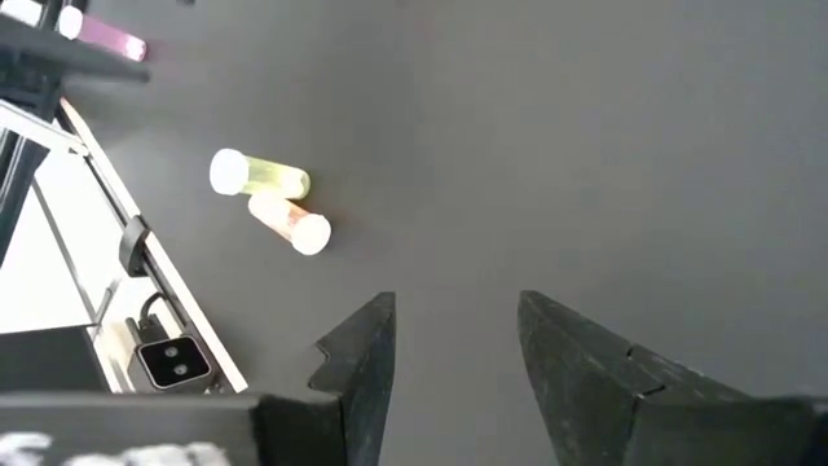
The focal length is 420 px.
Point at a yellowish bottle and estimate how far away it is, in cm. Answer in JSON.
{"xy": [242, 175], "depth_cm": 24.4}
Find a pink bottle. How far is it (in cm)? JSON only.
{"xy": [79, 26], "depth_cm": 37.1}
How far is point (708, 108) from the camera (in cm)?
18.0
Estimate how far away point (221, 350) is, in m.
0.34
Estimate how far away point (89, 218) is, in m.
0.47
